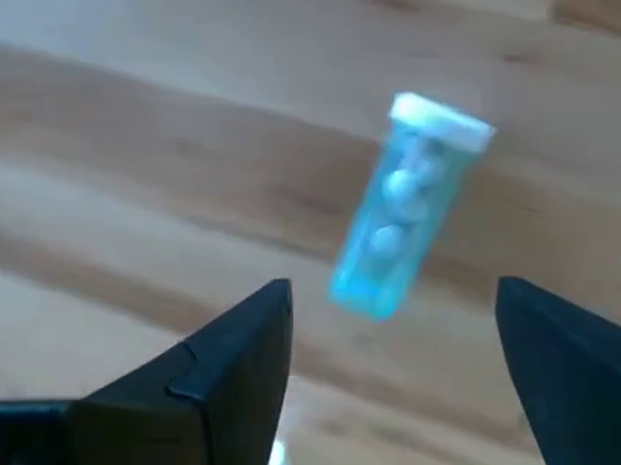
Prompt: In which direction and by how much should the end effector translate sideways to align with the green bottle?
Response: About 0.005 m right.

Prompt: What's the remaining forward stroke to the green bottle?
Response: About 0.048 m, forward only.

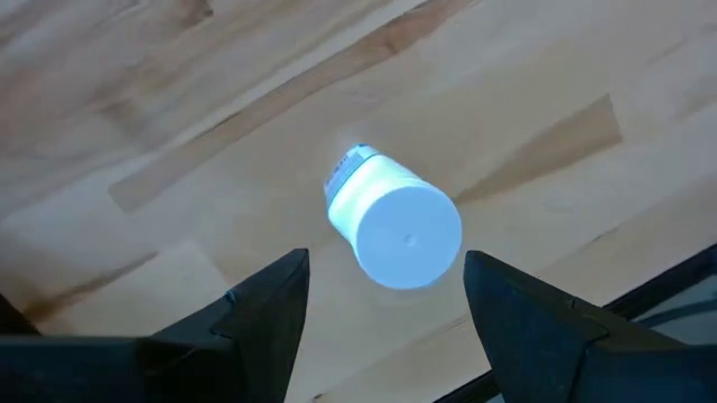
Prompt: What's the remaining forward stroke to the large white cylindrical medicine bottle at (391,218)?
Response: About 0.019 m, forward only.

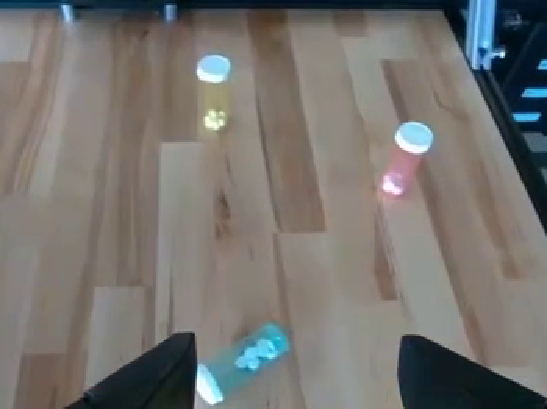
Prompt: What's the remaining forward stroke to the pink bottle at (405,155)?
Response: About 0.294 m, forward only.

